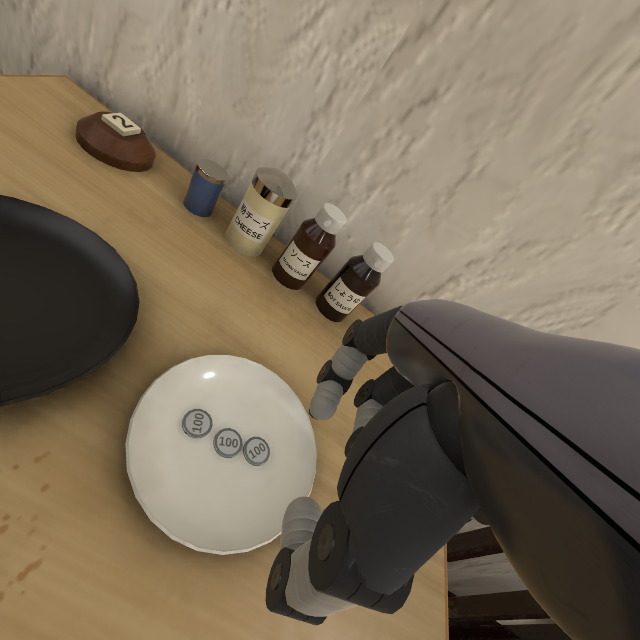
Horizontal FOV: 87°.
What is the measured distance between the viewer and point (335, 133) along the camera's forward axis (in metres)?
0.391

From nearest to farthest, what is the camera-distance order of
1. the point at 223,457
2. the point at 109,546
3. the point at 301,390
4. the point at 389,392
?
the point at 389,392 < the point at 109,546 < the point at 223,457 < the point at 301,390

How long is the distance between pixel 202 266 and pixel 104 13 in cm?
32.2

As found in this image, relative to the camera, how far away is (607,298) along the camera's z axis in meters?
0.412

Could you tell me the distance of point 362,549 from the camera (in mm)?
77

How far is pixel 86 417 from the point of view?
0.220 meters

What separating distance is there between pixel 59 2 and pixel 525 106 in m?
0.538

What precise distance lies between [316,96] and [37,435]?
40.1 cm

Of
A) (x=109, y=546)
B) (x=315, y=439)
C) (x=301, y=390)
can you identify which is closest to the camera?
(x=109, y=546)

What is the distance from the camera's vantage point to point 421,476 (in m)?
0.069

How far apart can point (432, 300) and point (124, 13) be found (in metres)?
0.505

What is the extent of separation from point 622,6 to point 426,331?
390 mm

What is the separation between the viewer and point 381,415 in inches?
3.20

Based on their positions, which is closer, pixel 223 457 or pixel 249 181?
pixel 223 457

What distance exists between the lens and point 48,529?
0.180 m

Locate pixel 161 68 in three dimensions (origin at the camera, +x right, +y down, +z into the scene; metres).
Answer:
(-0.191, -0.303, 0.403)

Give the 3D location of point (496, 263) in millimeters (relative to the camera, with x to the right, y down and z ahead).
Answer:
(224, -72, 425)

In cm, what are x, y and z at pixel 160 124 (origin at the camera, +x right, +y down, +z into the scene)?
(-21.1, -25.9, 44.2)

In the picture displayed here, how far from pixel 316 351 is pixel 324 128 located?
0.854ft

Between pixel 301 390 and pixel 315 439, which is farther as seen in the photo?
pixel 301 390

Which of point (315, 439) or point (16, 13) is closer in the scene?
point (315, 439)

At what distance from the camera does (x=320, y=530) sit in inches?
3.69

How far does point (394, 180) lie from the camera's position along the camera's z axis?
1.320 ft
